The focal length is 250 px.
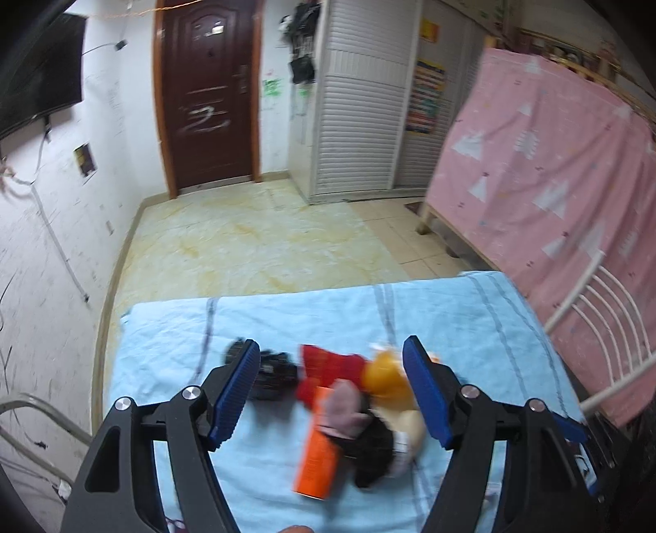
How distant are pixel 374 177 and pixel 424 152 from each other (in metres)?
0.590

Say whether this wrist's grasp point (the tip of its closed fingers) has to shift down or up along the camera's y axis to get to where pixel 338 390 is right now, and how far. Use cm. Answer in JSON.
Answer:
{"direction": "down", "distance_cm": 3.2}

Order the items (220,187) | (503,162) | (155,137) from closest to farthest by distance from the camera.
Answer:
(503,162) < (155,137) < (220,187)

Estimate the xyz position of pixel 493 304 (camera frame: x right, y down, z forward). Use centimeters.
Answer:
(24.1, 3.7, 31.5)

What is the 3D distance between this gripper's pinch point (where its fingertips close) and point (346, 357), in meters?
0.095

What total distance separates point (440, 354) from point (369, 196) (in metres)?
2.010

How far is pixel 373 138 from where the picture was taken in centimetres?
170.9

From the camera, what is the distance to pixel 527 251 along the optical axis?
40.61 inches

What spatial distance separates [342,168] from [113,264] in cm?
179.0

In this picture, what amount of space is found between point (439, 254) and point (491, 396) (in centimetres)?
159.1

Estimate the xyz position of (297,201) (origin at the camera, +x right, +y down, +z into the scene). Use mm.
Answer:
(-264, -646, 1988)

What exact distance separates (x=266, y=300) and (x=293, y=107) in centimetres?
199.1

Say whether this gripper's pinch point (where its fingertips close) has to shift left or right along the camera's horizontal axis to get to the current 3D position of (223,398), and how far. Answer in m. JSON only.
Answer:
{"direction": "left", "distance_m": 0.035}

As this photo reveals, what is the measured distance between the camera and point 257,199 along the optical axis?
196.1 centimetres

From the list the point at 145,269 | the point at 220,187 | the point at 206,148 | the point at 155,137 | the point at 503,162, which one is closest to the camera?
the point at 503,162

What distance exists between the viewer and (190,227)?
1632mm

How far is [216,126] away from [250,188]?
67.7 cm

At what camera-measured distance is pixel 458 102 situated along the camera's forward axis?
5.593 ft

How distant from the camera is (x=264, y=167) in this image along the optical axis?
2.177m

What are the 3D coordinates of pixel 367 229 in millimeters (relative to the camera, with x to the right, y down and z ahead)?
(273, -363, 1775)

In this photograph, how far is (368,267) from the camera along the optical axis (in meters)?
1.492

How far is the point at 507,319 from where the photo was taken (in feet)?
0.977

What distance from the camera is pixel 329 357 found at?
0.705ft

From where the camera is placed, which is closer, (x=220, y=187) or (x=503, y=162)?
(x=503, y=162)

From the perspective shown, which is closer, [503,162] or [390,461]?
[390,461]

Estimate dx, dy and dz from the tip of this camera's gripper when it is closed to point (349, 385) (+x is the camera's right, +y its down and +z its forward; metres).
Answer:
(0.013, 0.032, 0.020)

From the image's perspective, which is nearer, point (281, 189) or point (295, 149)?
point (295, 149)
